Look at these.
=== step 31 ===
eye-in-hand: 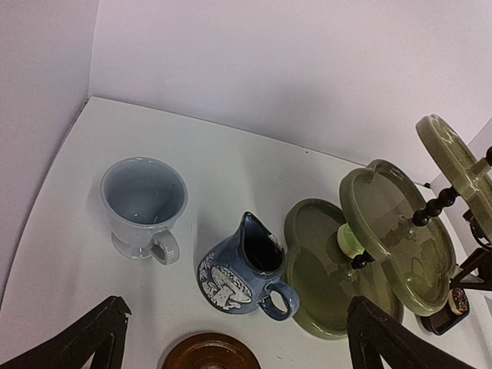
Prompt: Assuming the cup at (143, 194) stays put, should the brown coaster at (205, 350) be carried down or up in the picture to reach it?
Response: up

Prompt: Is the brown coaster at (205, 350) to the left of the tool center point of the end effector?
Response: yes

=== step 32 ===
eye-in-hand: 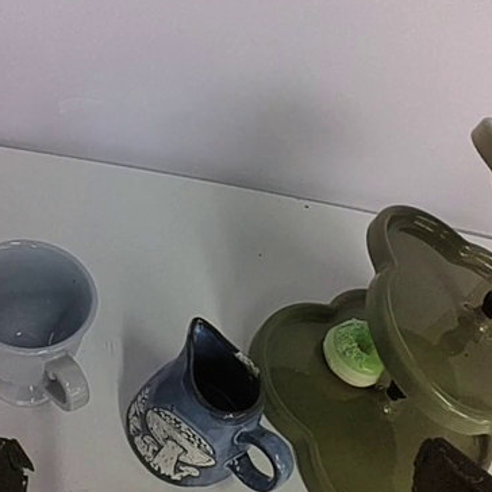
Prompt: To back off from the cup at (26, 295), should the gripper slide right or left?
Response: right

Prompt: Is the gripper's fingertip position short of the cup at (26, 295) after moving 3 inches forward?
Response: yes

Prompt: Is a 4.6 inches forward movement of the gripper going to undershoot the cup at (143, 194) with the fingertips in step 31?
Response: yes

